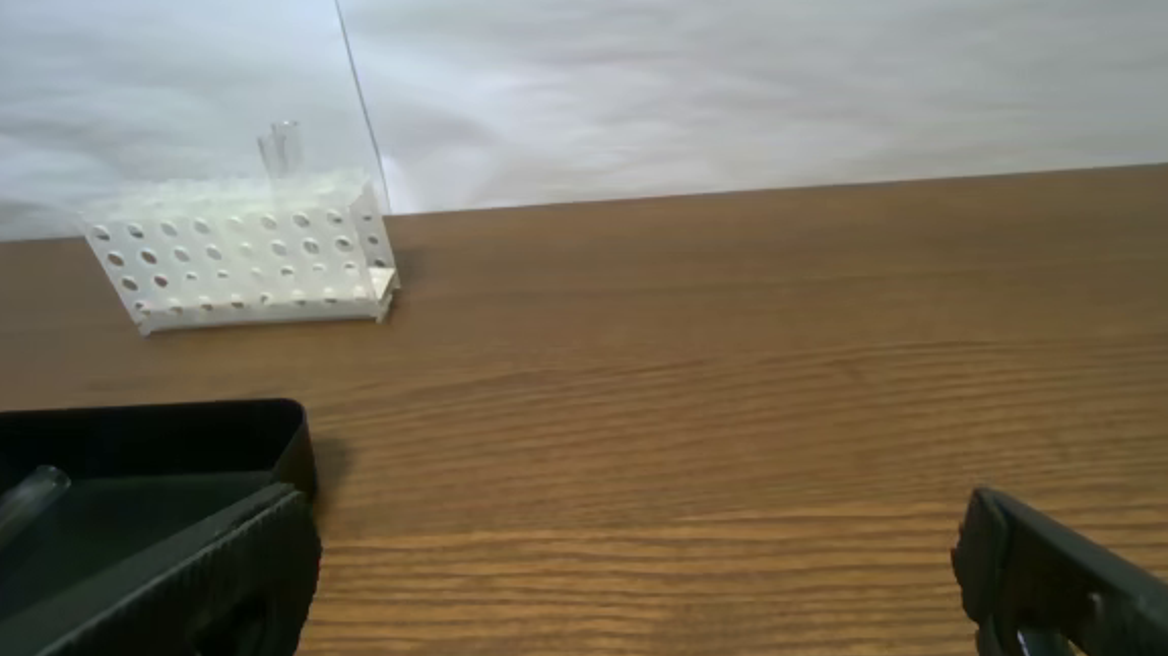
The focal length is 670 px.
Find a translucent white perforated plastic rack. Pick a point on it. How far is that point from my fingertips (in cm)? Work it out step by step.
Where the fingertips would meet: pixel (636, 527), depth ≈ 9.9 cm
Translucent white perforated plastic rack: pixel (224, 252), depth ≈ 44.4 cm
Ahead = object depth − fingertip depth = 44.4 − 9.9 = 34.5 cm
Right of the fingertips ≈ -27.5 cm
Down from the fingertips ≈ -7.8 cm
Distance = √(ahead² + right² + down²) = √(34.5² + (-27.5)² + (-7.8)²) = 44.8 cm
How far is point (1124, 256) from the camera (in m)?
0.498
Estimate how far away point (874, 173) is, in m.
0.635
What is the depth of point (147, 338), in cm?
47.2
